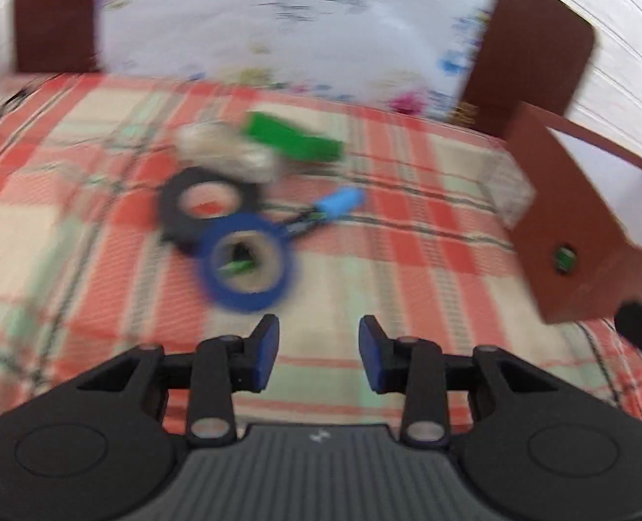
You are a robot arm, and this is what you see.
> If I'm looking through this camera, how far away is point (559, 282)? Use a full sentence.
Point (559, 282) lies at roughly 9.7 inches from the camera.
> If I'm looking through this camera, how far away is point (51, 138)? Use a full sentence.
Point (51, 138) lies at roughly 10.3 inches from the camera.
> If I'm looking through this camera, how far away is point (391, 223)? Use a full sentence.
Point (391, 223) lies at roughly 11.3 inches from the camera.
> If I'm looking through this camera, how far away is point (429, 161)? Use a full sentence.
Point (429, 161) lies at roughly 14.4 inches from the camera.
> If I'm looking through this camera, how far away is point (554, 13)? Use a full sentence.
Point (554, 13) lies at roughly 13.1 inches from the camera.
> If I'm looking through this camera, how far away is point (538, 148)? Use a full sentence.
Point (538, 148) lies at roughly 10.7 inches from the camera.
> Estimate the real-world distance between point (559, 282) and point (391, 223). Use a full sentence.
Point (559, 282) and point (391, 223) are 5.8 inches apart.
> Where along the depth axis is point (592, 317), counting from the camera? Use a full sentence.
Point (592, 317) sits 10.4 inches from the camera.
